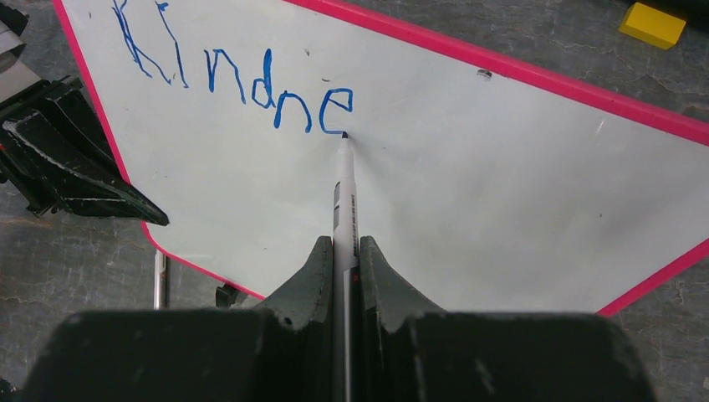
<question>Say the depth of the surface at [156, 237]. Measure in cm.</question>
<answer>34.4 cm</answer>
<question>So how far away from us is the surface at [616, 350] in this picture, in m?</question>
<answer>0.032 m</answer>
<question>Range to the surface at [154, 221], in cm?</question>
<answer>31.2 cm</answer>
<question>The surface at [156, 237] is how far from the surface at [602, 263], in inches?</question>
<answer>13.9 in</answer>
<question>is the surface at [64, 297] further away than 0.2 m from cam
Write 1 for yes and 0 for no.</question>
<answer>1</answer>
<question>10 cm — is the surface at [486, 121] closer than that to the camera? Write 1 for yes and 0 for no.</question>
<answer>0</answer>
